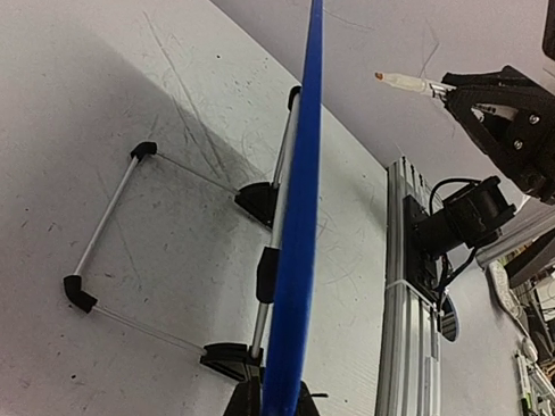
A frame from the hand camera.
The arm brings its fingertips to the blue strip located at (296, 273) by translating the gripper 3 mm to the right, 47 mm up and 9 mm back.
